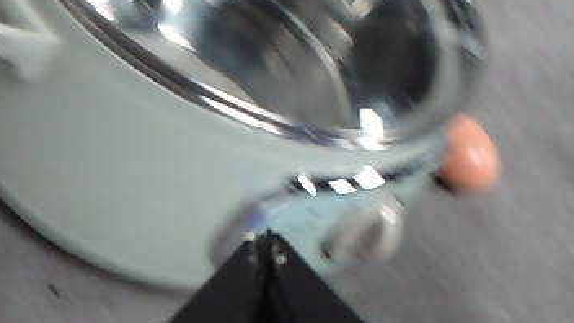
Q1. Which way is the egg from the gripper, left or right?
A1. right

Q2. In this image, is the pot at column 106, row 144 less than 86mm from the tips of the fingers?
A2. no

Q3. How far does the hand need to go straight ahead to be even with the egg (mm)? Just the number.
A3. 343

